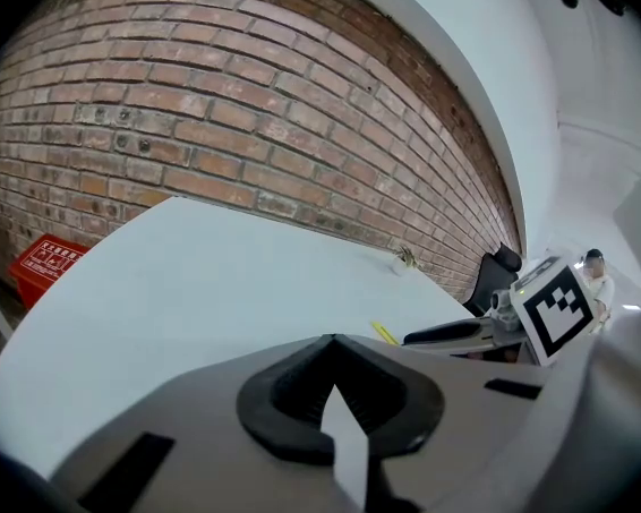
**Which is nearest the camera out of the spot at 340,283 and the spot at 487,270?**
The spot at 340,283.

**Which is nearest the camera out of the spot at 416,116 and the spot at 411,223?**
The spot at 416,116.

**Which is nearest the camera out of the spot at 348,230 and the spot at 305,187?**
The spot at 305,187.

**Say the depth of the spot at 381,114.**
0.371m.

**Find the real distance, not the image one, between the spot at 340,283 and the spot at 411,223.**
0.475m.

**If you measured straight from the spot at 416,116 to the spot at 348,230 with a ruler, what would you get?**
0.438m.

